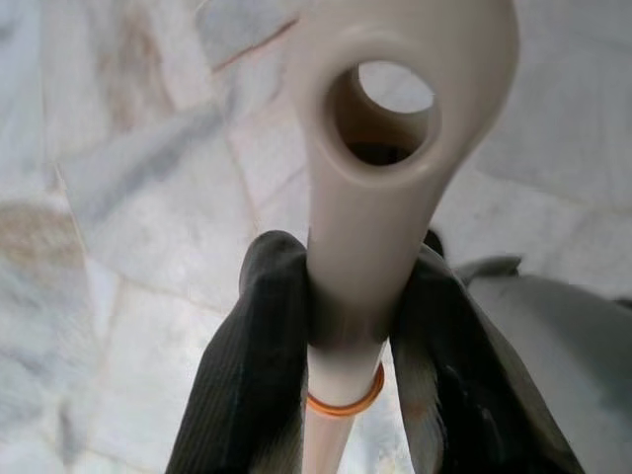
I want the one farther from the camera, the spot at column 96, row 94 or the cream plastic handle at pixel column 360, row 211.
The spot at column 96, row 94

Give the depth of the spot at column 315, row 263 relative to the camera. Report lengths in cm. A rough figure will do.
About 7 centimeters

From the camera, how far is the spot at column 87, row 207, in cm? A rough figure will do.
About 72 centimeters

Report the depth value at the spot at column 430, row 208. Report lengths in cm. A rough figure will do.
About 7 centimeters

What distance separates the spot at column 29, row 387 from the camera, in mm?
About 759 millimeters

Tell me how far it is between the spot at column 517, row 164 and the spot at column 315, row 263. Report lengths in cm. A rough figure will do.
About 63 centimeters

